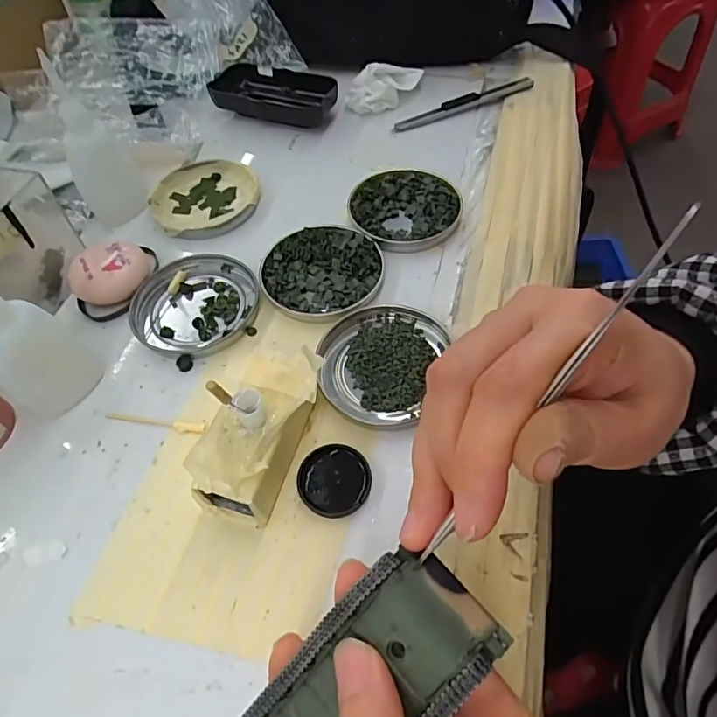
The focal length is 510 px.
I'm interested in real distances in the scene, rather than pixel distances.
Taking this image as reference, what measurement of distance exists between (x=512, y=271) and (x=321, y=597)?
0.221 m

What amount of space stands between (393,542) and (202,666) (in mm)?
96

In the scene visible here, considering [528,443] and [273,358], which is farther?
[273,358]

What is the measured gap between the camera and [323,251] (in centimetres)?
34.0

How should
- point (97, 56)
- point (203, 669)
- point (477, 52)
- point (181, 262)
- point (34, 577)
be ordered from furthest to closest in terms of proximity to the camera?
point (477, 52)
point (97, 56)
point (181, 262)
point (34, 577)
point (203, 669)

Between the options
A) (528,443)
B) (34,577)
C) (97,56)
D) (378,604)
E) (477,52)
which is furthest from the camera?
(477,52)

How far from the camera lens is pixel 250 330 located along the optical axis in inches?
12.33

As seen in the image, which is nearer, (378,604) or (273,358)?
(378,604)

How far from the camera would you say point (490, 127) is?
42.5cm

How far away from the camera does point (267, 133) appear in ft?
1.461

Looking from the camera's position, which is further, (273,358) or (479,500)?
(273,358)

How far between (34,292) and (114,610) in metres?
0.204

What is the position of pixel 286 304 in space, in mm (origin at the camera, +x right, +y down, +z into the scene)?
(-45, -33, 313)

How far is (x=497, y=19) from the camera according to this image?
510mm

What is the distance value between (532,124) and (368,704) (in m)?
0.419

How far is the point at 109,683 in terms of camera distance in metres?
0.212

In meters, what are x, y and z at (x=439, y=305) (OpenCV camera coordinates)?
(0.051, -0.033, 0.318)

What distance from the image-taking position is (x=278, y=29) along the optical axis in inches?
18.58

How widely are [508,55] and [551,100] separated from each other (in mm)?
82

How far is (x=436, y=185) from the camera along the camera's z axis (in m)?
0.367

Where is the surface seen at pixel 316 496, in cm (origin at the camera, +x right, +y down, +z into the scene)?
(-2.1, 6.8, 25.0)

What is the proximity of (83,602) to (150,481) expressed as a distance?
0.060 meters

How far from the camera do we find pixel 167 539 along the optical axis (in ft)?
0.797
